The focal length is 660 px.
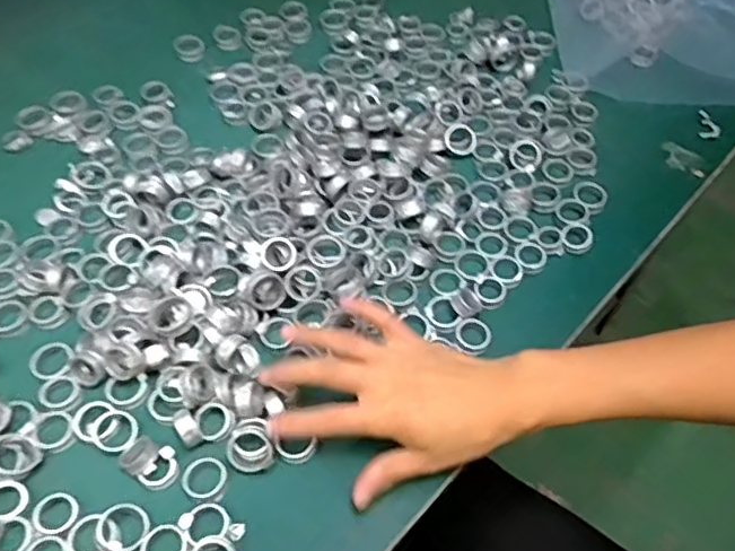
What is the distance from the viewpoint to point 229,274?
498mm

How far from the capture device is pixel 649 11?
0.68 metres

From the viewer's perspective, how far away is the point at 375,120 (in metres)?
0.58

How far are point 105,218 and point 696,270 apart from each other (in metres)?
1.28

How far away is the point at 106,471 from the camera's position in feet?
1.41

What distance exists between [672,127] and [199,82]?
1.471 ft

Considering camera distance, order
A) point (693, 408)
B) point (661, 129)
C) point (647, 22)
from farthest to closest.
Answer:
point (647, 22) > point (661, 129) > point (693, 408)

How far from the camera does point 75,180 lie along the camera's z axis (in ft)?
1.85

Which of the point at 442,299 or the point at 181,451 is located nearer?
the point at 181,451

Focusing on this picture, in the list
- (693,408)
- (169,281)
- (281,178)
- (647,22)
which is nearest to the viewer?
(693,408)

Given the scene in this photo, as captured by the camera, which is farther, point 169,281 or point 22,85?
point 22,85

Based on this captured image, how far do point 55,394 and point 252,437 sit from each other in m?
0.13

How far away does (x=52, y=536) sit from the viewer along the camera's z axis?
0.40 meters

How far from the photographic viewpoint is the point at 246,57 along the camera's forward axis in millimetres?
653

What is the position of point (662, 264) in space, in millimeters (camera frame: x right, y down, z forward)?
(657, -24, 1419)

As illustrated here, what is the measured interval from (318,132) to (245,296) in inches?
7.10

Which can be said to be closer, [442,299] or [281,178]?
[442,299]

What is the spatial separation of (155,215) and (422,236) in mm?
208

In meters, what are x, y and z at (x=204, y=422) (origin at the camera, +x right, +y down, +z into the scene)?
(-0.104, 0.096, 0.447)

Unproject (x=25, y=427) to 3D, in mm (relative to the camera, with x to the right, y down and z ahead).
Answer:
(-212, 95, 441)

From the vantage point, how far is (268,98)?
2.030 feet

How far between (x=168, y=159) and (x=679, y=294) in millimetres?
1220

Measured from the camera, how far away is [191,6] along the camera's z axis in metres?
0.71
